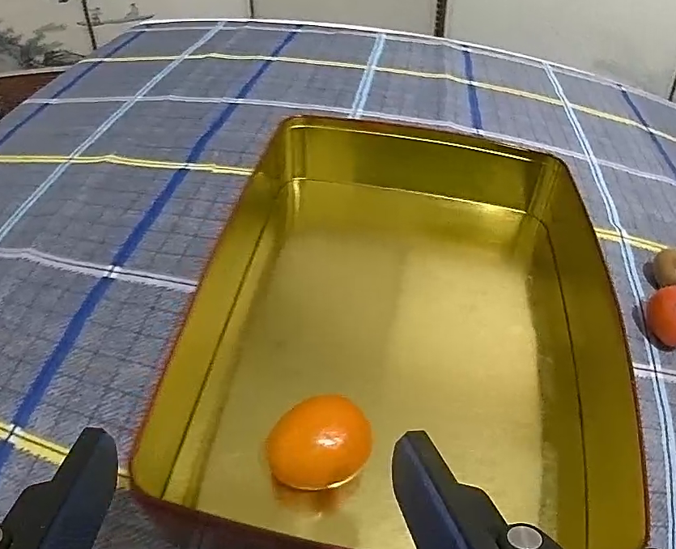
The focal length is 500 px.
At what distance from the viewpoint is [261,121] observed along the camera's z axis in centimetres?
38.4

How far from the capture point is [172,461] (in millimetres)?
174

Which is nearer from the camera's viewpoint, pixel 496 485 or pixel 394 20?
pixel 496 485

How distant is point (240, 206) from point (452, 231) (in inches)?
5.26

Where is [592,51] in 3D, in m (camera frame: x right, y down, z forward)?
(0.503, -0.424, 0.798)

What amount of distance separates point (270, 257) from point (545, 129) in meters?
0.292

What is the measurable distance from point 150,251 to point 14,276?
0.086 meters

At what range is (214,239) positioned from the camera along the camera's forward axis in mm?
282

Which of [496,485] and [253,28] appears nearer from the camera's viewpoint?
[496,485]

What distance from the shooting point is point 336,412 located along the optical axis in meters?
0.173

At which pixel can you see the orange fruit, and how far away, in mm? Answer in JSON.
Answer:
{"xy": [320, 442], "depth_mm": 166}

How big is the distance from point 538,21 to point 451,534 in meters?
0.951

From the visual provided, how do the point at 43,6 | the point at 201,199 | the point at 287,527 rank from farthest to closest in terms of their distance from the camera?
the point at 43,6, the point at 201,199, the point at 287,527

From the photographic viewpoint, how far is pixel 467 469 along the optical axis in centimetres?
19.2

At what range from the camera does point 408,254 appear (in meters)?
0.279

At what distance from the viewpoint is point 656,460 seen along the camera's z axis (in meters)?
0.194

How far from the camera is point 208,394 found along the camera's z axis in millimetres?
204

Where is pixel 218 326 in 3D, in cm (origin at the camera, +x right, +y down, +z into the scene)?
(-5.3, 2.3, 21.5)
